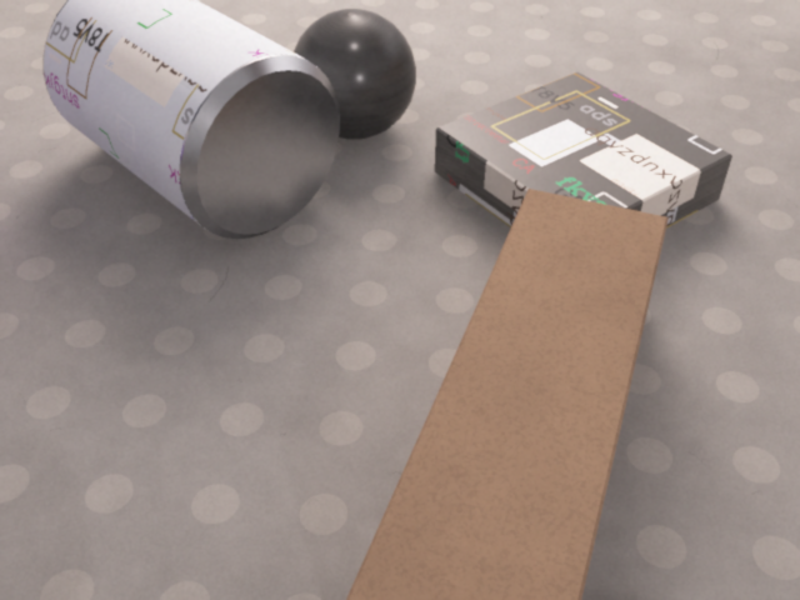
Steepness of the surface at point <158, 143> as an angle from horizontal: 72 degrees
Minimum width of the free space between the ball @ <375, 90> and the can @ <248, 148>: 1 cm
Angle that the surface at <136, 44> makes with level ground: 30 degrees
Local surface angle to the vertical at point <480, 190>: 0 degrees
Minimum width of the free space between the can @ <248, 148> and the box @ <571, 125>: 4 cm
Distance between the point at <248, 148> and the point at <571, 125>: 14 cm
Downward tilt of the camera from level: 42 degrees
